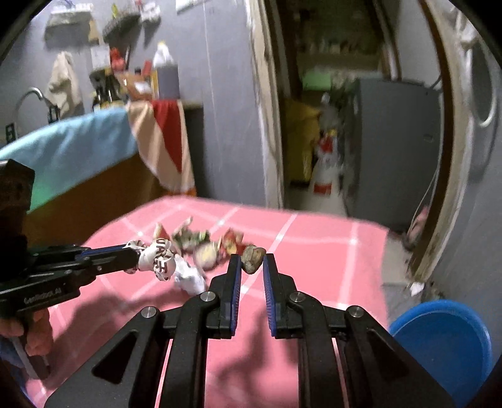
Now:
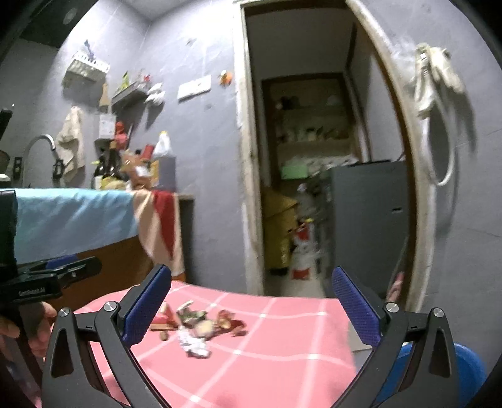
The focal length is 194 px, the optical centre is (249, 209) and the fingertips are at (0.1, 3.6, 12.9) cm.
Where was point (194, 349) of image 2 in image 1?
[189, 286]
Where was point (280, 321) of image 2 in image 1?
[301, 247]
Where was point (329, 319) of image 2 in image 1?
[362, 250]
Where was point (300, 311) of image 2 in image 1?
[326, 234]
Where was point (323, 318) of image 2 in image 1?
[354, 249]
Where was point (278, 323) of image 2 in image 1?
[297, 249]
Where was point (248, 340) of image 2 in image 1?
[258, 272]
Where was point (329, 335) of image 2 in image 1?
[362, 277]
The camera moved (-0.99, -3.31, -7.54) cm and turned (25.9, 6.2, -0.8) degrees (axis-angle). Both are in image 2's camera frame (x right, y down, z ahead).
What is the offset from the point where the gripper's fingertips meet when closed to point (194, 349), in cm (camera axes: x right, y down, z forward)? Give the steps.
Match in image 1: (189, 286)
Lens distortion: too large to triangulate
Depth ≈ 20.0 cm
Right of the camera ≈ -7.3 cm
Down from the camera ≈ 18.7 cm
Offset = (right, down, depth) - fingertips = (-7.3, 18.7, 20.0) - (0.1, 3.6, 12.9) = (-7.4, 15.1, 7.1) cm
Is that point where the fingertips would close? no
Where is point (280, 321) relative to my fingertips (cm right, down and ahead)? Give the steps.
Match in image 1: (301, 247)
Lens distortion: too large to triangulate
Depth ≈ 28.2 cm
Right of the camera ≈ 5.3 cm
Down from the camera ≈ 18.9 cm
Offset = (right, down, depth) - fingertips = (5.3, 18.9, 28.2) - (0.1, 3.6, 12.9) = (5.2, 15.3, 15.3) cm
Is that point where the fingertips would close? no
